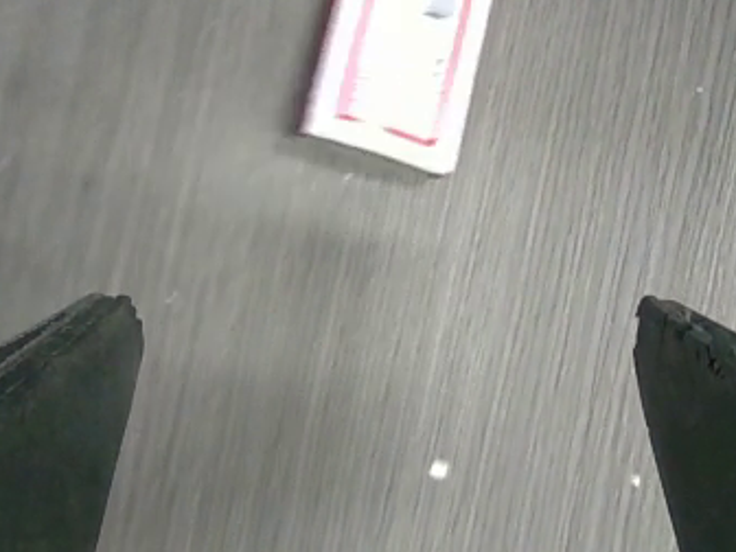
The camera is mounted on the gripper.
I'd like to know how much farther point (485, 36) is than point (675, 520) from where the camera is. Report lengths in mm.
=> 98
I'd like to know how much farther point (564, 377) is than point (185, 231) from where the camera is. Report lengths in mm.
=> 33
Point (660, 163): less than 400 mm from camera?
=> yes
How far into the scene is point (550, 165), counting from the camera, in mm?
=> 236
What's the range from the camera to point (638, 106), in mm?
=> 243
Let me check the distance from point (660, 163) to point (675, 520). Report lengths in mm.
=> 141
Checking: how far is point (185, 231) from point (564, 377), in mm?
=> 112
